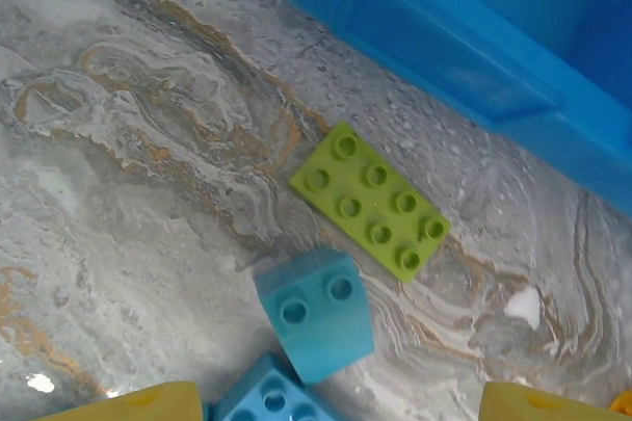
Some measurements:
- required lateral move for the smooth blue plastic bin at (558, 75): right
- sideways alignment to the lime green brick at (345, 179) (millimetres; count right as positive): 2
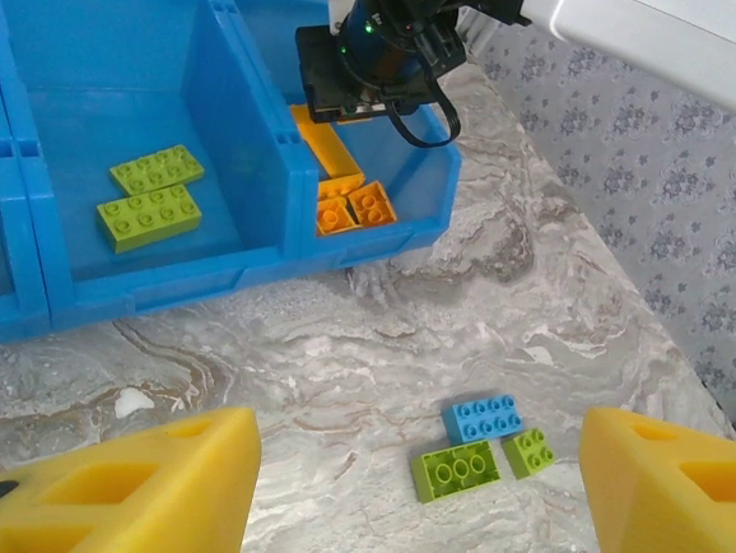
- required lateral move for the lime brick at (141, 221): left
- sideways alignment to the light blue brick at (489, 418) (millimetres; count right as positive): 60
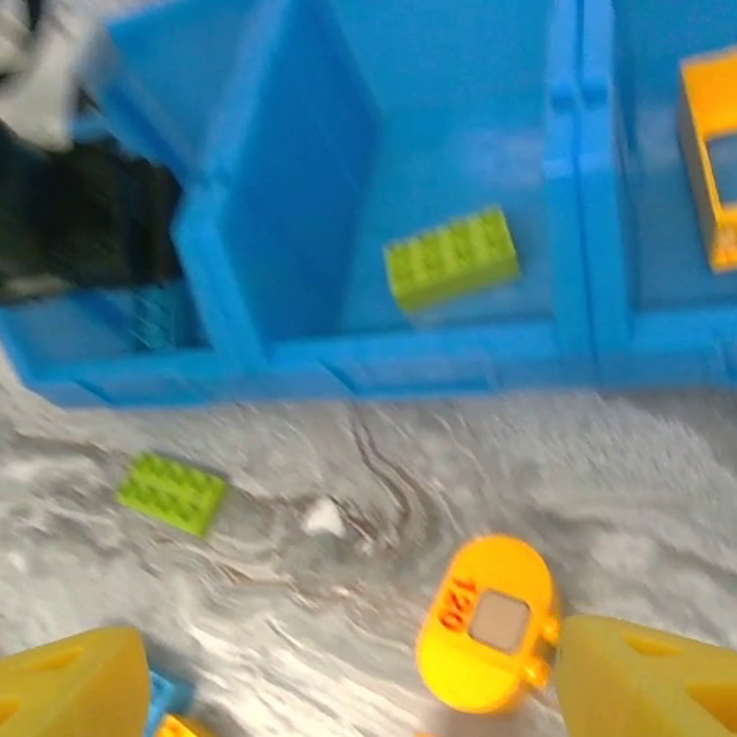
- required lateral move for the lime green brick at (466, 256): right
